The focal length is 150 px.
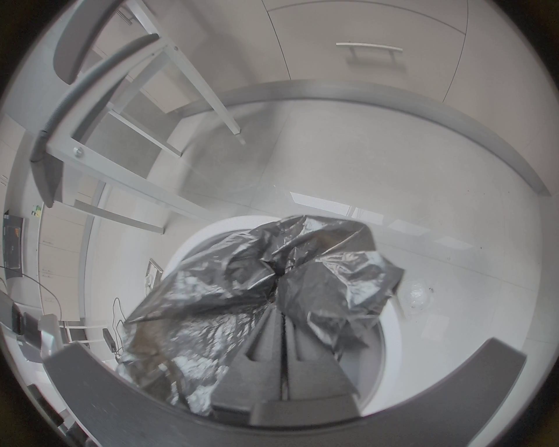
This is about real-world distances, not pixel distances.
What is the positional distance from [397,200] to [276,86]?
564mm

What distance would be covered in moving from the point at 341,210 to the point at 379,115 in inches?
14.15

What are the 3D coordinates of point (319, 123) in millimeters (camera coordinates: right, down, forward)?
(126, -318, 419)

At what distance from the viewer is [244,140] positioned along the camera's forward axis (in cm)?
49.8

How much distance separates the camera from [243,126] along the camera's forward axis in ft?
1.711

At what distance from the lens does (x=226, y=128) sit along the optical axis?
0.550 metres

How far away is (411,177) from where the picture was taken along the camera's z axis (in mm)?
300

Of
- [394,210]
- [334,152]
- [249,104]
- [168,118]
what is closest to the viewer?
[394,210]

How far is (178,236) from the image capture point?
476mm

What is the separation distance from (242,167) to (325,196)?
0.283m

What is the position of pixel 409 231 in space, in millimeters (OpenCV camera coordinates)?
(293, 18, 278)

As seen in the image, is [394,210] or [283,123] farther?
[283,123]

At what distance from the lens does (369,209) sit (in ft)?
1.047

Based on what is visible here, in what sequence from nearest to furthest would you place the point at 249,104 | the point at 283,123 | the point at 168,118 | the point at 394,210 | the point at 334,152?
the point at 394,210 < the point at 334,152 < the point at 283,123 < the point at 249,104 < the point at 168,118

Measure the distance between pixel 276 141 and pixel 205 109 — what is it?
0.572 m

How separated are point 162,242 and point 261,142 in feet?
1.757

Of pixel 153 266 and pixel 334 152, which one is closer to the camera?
pixel 334 152

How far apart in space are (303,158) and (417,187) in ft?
1.025

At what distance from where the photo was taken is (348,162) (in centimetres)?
36.2

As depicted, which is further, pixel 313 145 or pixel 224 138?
pixel 224 138

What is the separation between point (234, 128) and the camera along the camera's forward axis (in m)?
0.492

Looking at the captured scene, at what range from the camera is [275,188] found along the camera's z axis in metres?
0.407

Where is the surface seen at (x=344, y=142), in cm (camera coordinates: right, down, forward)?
(18.3, -23.1, 37.8)
